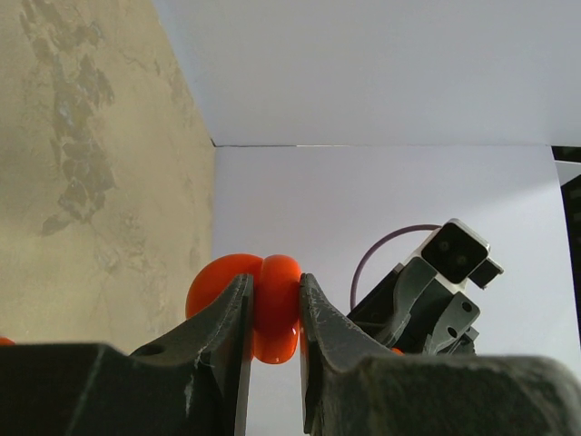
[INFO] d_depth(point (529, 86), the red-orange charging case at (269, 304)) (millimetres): 610
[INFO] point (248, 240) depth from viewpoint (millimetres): 867
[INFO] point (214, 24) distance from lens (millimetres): 539
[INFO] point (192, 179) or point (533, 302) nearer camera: point (192, 179)
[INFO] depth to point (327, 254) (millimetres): 866
